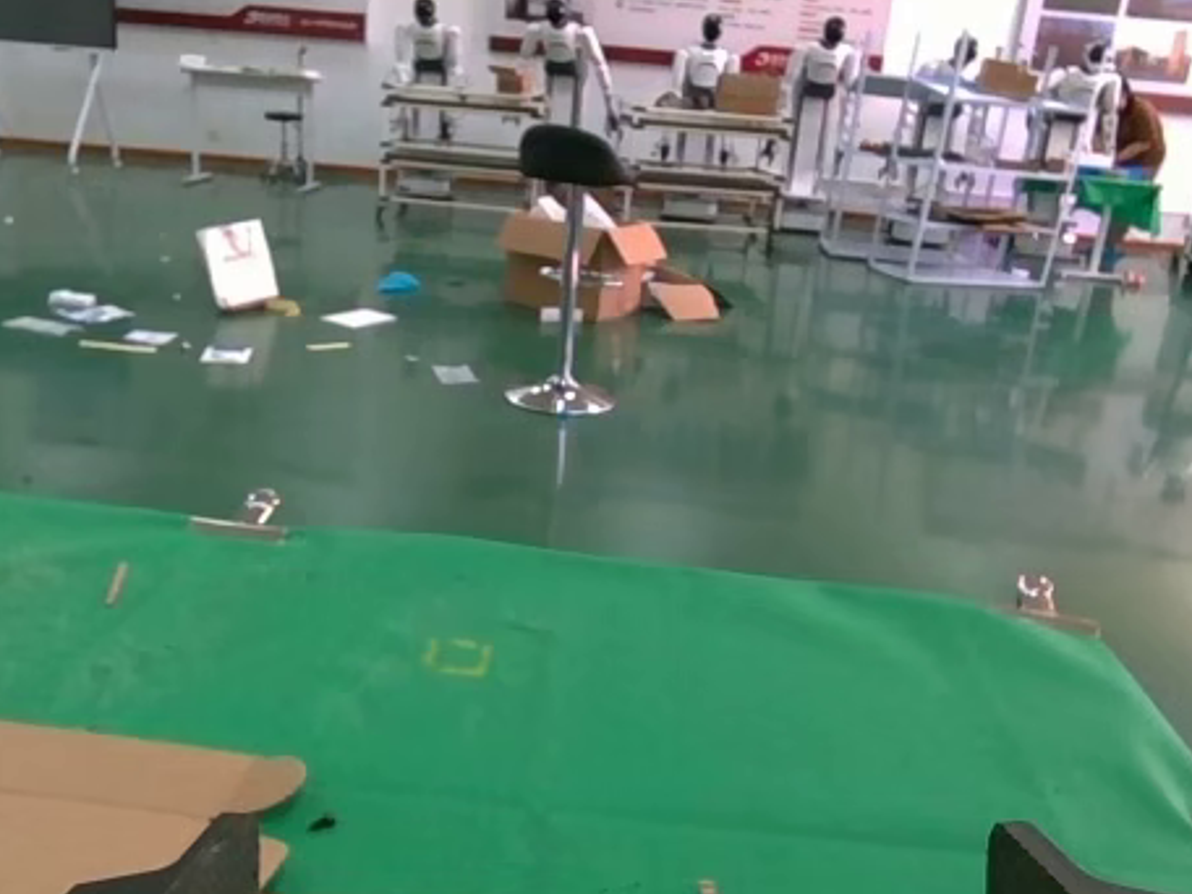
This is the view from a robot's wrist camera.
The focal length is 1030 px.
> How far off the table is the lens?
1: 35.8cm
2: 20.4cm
1: 35.8cm
